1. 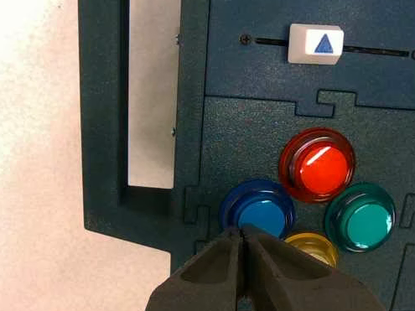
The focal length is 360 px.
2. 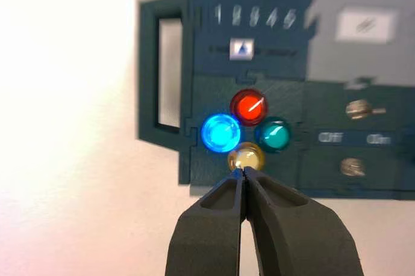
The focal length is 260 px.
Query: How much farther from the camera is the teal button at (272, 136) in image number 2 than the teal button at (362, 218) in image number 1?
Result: 7.6 centimetres
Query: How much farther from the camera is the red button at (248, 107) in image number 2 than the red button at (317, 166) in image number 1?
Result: 8.0 centimetres
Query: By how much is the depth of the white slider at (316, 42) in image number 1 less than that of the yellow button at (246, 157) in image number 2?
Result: 10.5 centimetres
